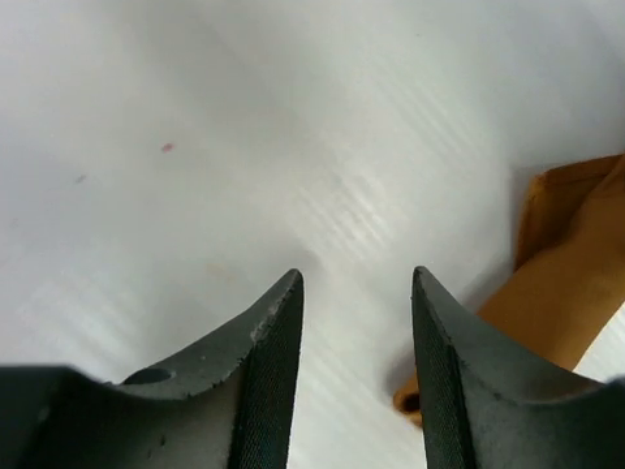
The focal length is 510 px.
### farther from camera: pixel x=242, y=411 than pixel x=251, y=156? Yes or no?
no

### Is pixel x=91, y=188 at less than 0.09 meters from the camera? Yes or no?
no

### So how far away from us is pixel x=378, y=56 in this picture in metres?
From where the picture was taken, pixel x=378, y=56 is about 0.196 meters away.

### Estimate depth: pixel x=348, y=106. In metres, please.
The z-distance from the camera to pixel x=348, y=106 is 0.194 meters.

